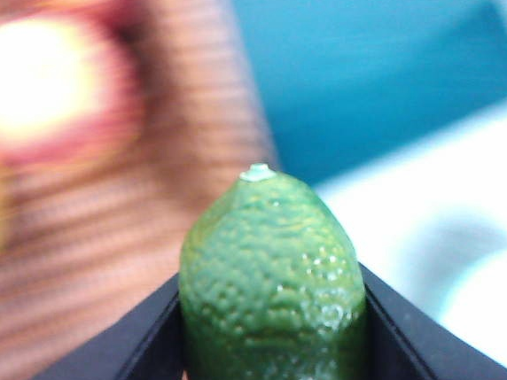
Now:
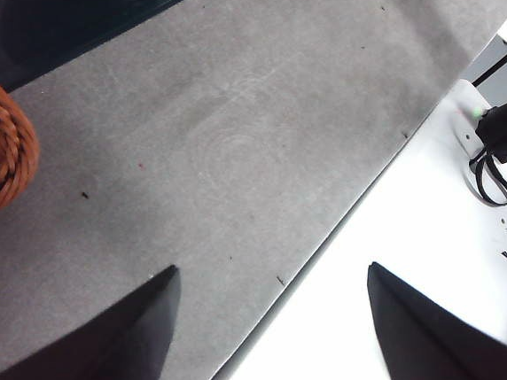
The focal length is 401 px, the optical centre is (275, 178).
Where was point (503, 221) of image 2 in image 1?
out of view
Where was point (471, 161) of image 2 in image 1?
out of view
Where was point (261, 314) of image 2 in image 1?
out of view
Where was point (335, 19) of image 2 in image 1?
out of view
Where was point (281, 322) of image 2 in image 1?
out of view
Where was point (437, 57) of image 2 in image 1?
out of view
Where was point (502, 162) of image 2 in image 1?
out of view
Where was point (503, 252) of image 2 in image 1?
out of view
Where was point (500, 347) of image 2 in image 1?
on the gripper
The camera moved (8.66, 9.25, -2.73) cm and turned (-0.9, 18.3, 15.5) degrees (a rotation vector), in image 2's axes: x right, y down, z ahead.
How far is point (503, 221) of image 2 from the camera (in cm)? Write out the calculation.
In image 1: out of view, so can't triangulate
Depth by eye ≈ 47.1 cm
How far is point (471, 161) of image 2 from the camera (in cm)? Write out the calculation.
In image 1: out of view, so can't triangulate
Depth by eye ≈ 47.4 cm
